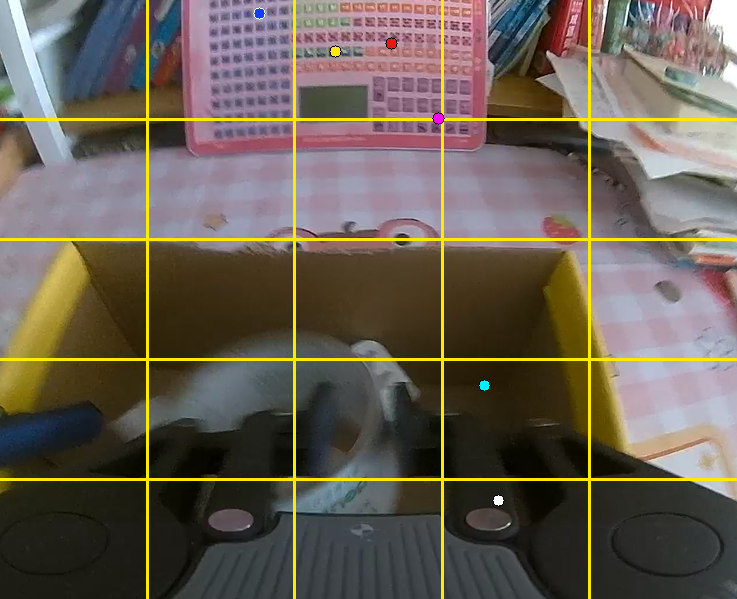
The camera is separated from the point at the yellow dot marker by 389 mm.
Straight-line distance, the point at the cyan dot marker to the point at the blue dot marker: 400 mm.
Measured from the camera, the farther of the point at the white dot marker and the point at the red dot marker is the point at the red dot marker.
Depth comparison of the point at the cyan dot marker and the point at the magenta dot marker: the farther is the point at the magenta dot marker.
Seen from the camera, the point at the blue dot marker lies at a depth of 365 mm.
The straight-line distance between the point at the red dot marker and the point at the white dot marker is 436 mm.
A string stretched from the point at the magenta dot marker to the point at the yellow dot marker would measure 127 mm.
